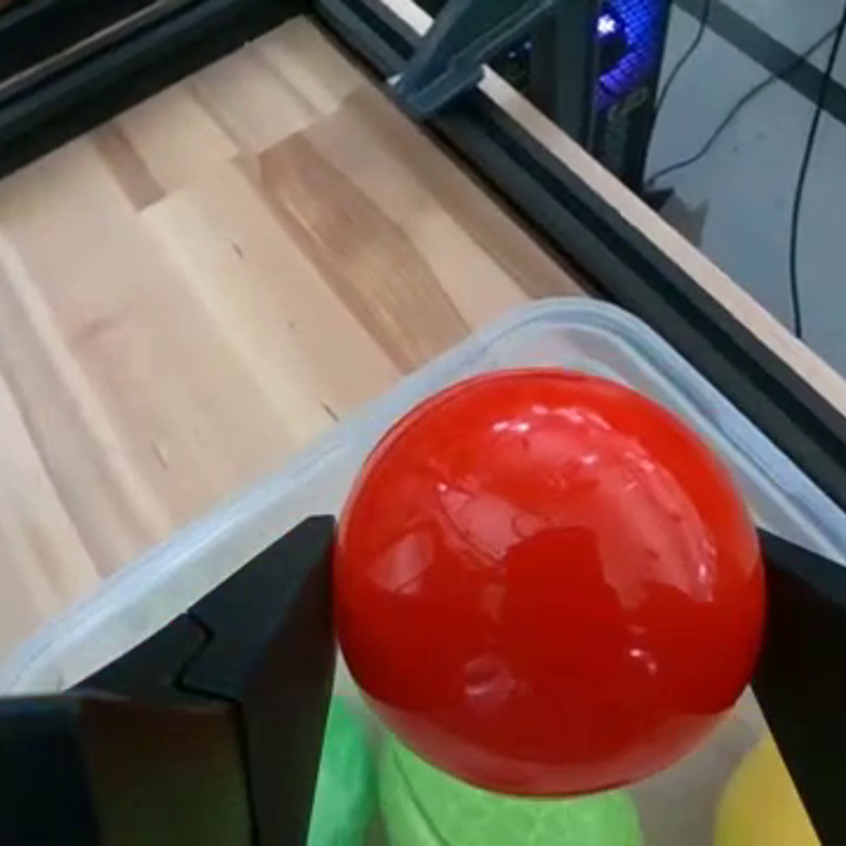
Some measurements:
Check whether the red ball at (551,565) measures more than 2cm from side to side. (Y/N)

Y

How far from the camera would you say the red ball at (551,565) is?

Estimated at 7.9cm.

